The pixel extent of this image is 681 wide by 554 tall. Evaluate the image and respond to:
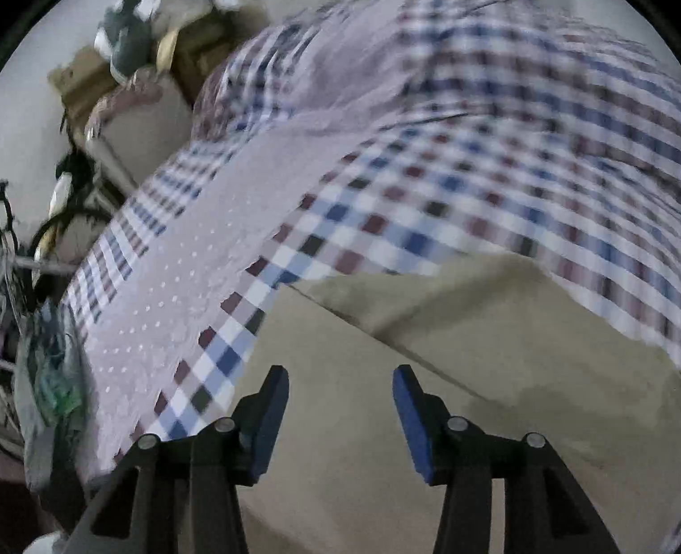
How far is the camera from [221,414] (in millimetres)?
208

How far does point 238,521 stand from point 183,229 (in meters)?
0.437

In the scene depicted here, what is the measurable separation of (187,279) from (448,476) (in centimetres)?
35.7

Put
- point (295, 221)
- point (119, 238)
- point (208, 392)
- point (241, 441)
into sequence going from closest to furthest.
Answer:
point (241, 441), point (208, 392), point (295, 221), point (119, 238)

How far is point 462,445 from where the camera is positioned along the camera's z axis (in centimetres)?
6.1

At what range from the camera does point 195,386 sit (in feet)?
0.762

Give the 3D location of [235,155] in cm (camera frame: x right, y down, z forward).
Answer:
(-20.0, -23.6, 46.6)

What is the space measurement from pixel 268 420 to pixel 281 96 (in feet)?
1.907

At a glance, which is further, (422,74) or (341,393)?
(422,74)

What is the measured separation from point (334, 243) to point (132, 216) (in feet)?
1.687

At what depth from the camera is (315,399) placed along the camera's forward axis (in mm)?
189

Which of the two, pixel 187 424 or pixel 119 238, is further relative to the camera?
pixel 119 238

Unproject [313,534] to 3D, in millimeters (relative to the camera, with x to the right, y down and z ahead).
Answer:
(-21, 183, 132)

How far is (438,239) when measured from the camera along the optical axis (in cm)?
24.9

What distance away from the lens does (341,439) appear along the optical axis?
166 mm

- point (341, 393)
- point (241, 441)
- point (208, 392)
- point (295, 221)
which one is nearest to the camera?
point (241, 441)

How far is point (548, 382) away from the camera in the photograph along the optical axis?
0.152 metres

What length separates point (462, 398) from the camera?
0.170 metres

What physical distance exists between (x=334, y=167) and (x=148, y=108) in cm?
93.1

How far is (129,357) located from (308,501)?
29.7 centimetres

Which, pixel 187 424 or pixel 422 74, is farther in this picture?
pixel 422 74

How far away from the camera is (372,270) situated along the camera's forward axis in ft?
0.822

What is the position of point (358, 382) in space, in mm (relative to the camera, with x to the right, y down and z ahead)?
(13, 77, 191)
